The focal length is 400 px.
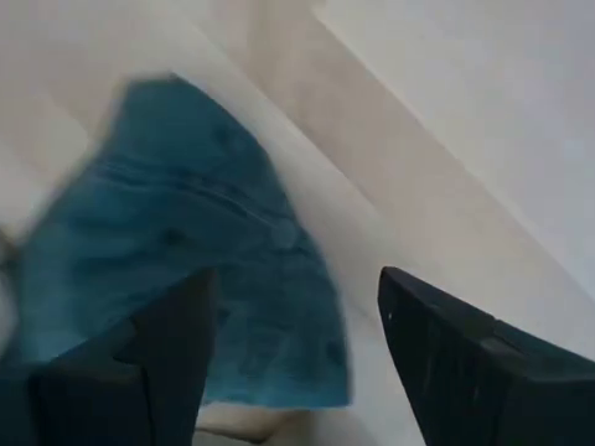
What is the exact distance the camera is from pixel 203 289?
86 mm

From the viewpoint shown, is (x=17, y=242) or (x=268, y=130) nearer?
(x=268, y=130)

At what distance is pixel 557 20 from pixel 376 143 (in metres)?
0.105

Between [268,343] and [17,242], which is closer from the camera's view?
[268,343]

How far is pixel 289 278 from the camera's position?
0.219 meters

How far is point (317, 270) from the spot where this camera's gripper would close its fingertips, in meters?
0.116

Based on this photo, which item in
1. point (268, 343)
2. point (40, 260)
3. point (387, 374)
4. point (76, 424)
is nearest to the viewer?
point (76, 424)

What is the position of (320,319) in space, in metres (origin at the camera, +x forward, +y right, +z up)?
(0.206, 0.011, -0.049)

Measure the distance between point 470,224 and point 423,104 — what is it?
2.77 inches

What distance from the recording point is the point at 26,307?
220 millimetres

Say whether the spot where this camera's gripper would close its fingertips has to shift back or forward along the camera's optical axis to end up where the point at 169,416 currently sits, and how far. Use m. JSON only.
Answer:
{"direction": "back", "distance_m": 0.044}

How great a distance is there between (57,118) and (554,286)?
31.0 centimetres

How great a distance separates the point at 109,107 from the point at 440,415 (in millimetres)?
242

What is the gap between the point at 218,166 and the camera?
21.9cm

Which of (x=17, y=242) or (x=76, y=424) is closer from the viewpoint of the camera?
(x=76, y=424)

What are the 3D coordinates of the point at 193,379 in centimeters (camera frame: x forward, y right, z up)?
(7.9, -2.1, -3.1)

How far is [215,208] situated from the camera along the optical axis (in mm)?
219

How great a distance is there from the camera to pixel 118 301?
209 mm

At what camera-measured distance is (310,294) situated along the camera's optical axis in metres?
0.214

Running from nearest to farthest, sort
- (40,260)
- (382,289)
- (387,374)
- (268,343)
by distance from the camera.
(382,289) → (268,343) → (40,260) → (387,374)

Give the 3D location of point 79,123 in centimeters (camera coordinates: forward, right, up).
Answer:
(24.3, -13.9, 6.4)

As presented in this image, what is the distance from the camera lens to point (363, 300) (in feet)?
0.780

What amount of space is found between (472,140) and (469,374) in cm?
17.8

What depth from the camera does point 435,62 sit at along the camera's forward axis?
8.58 inches

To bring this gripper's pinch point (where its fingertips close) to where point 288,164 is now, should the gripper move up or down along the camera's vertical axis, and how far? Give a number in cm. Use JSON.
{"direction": "up", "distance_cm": 5.2}

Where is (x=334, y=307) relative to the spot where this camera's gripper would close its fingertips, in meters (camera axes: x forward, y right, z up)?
(0.102, 0.017, -0.026)

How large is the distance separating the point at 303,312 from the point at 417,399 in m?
0.121
